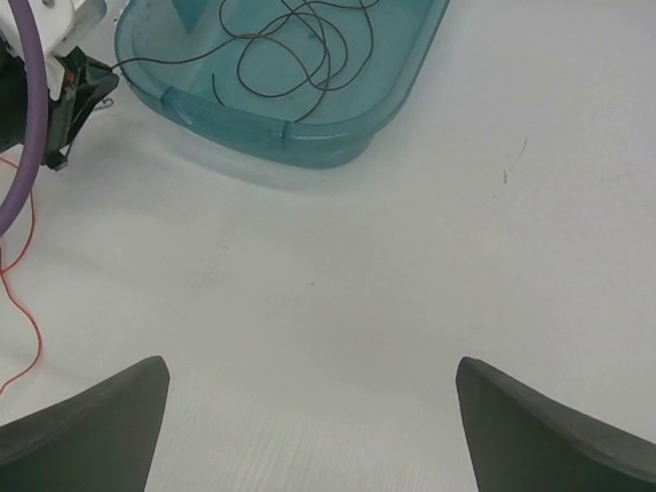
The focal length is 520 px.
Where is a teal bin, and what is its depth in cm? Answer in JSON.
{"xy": [287, 74], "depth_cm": 50.9}
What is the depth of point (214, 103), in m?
0.396
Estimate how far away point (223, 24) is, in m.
0.533
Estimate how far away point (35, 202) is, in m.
0.466
